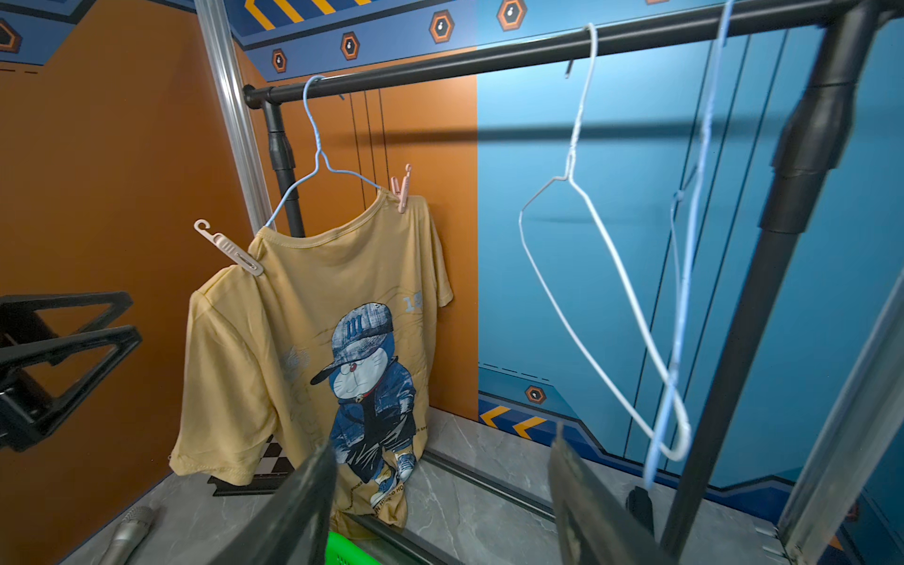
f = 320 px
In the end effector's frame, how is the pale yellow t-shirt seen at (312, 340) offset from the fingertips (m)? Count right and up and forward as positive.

-0.188, -0.189, 0.300

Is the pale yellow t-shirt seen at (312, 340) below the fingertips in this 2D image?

no

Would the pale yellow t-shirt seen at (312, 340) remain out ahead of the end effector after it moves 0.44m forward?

no

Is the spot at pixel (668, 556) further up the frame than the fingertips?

no

